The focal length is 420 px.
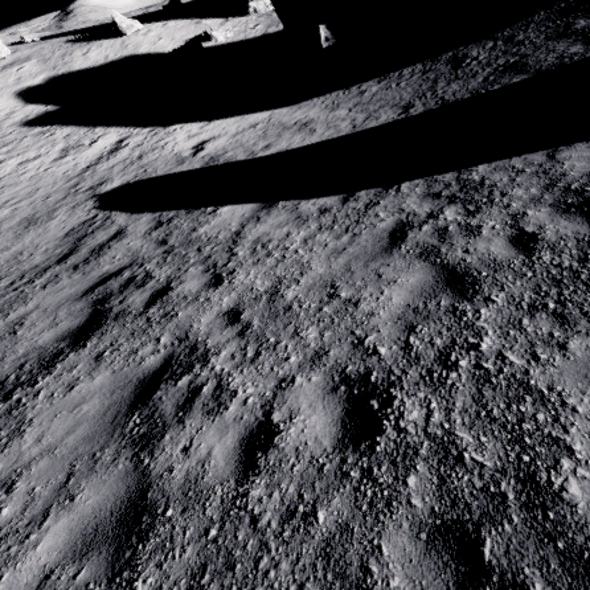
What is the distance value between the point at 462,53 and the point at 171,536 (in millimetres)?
17521

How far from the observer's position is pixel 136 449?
15.4 ft

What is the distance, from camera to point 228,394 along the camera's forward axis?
4.89 metres

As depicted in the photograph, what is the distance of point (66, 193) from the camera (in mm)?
14814

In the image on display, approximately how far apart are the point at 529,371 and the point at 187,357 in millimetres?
4031

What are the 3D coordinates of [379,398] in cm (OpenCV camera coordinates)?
(81, 97, 407)

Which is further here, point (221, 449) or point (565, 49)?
point (565, 49)

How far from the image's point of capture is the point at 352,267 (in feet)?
20.4

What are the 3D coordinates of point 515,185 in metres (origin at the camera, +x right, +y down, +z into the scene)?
(3.66, -1.81, 6.51)

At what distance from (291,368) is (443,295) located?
1.99 metres

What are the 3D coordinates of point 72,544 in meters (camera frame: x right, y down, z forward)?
(-1.84, 2.06, 4.03)

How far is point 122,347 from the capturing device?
6483mm

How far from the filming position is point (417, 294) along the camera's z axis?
5.16 metres

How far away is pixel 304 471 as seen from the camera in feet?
12.3

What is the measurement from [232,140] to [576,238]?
13.2 m

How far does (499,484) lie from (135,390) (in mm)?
4191

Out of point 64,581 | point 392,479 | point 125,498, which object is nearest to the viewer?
point 392,479

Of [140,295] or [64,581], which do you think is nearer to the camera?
[64,581]

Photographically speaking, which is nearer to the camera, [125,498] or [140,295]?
[125,498]

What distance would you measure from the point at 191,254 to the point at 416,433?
244 inches

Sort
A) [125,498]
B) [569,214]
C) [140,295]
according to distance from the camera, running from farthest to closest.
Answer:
[140,295] → [569,214] → [125,498]

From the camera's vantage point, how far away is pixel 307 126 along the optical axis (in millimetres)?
14517

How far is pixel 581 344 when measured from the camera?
3.66m
